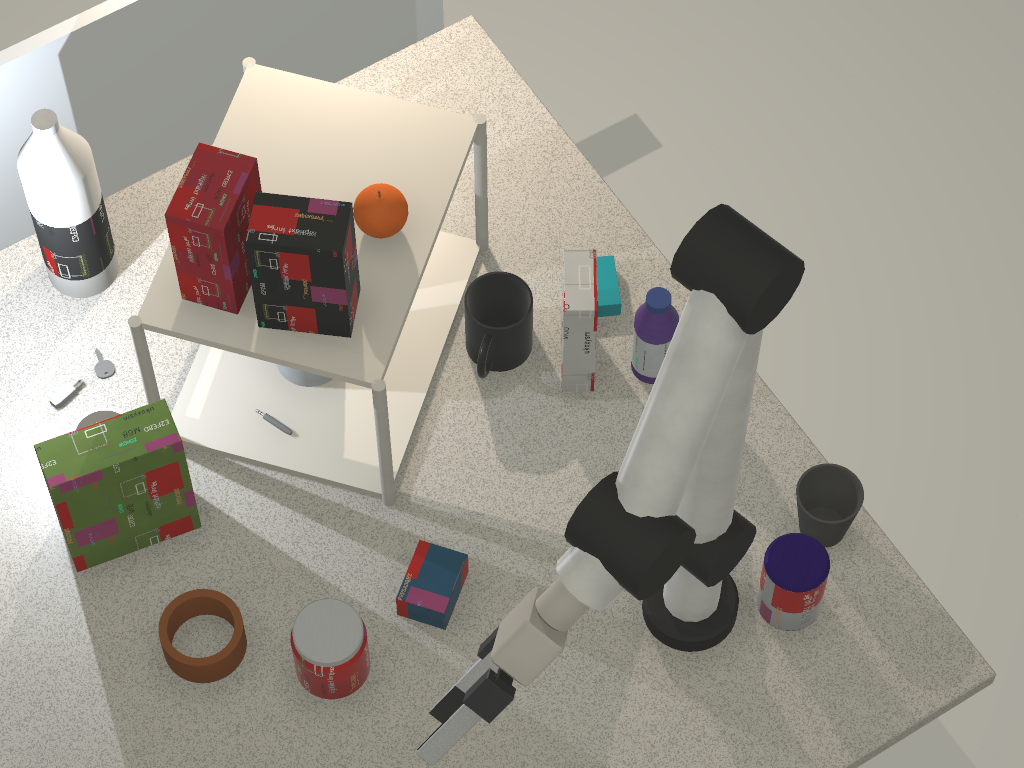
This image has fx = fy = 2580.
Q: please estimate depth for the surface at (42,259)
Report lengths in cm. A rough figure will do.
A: 321 cm
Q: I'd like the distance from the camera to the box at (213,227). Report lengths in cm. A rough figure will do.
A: 271 cm
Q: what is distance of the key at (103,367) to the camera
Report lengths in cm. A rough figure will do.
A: 313 cm
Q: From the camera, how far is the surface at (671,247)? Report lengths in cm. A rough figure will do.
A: 394 cm
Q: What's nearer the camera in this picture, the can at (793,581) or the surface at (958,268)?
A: The can at (793,581)
